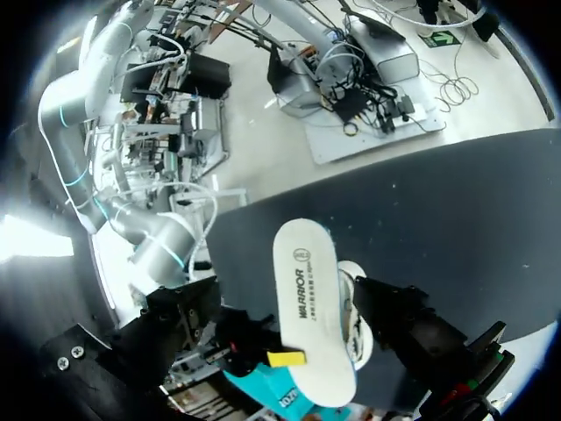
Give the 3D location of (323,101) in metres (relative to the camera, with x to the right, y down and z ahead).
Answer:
(0.204, -0.615, 0.846)

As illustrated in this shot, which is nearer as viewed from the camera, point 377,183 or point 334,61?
point 377,183

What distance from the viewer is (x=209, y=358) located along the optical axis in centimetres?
15.9

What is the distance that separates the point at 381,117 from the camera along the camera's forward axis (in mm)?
728

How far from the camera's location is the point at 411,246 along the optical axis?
0.238 metres

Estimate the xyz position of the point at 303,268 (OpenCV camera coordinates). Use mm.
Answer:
(16, 47, 161)

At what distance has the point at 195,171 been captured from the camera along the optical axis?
7.115 feet

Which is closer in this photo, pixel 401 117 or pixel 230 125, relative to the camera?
pixel 401 117

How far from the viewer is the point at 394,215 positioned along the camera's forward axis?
25.2 cm

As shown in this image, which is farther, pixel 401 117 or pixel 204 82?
pixel 204 82

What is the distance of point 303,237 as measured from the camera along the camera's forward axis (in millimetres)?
159

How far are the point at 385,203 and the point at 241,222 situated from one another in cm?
37.7

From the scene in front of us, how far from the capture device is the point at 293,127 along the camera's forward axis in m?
1.209

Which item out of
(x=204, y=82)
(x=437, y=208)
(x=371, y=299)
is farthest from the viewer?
(x=204, y=82)

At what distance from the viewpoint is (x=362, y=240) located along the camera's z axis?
29.4 centimetres

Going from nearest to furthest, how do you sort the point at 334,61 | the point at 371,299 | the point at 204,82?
the point at 371,299 → the point at 334,61 → the point at 204,82

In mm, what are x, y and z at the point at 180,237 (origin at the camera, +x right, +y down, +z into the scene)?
(-200, 40, 309)

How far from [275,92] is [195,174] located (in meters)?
1.735

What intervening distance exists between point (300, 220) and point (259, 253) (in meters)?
0.340

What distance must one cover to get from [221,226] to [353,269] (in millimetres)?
450

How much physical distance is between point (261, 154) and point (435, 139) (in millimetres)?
1245

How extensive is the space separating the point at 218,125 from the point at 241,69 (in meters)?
0.695

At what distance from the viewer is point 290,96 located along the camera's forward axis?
82.2 centimetres
